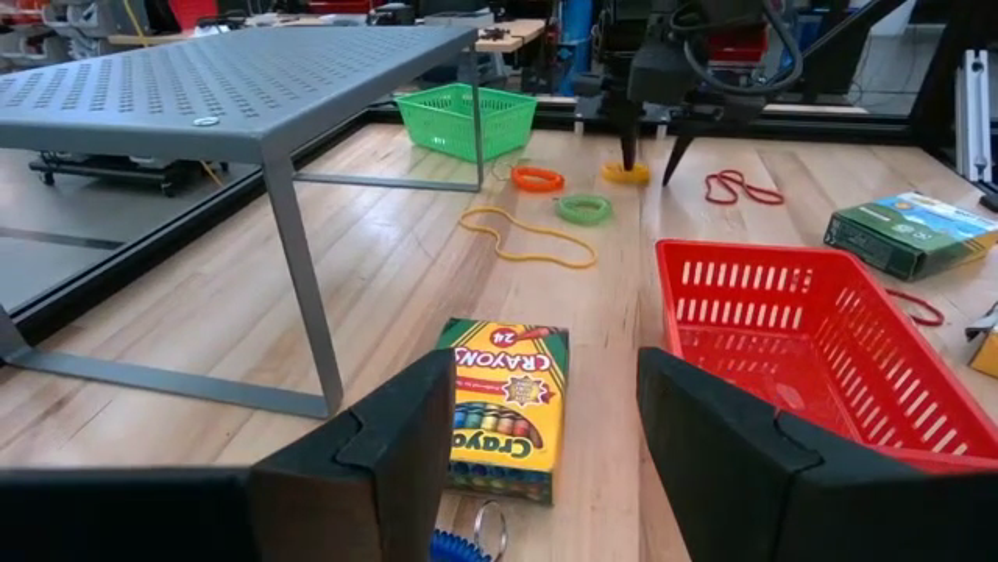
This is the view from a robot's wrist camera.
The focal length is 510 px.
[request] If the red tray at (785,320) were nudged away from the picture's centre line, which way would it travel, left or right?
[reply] right
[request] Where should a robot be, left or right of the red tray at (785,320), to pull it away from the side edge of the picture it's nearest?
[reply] left
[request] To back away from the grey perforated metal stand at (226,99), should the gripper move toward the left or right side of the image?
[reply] right
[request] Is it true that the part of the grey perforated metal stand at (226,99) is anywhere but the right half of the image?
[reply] yes
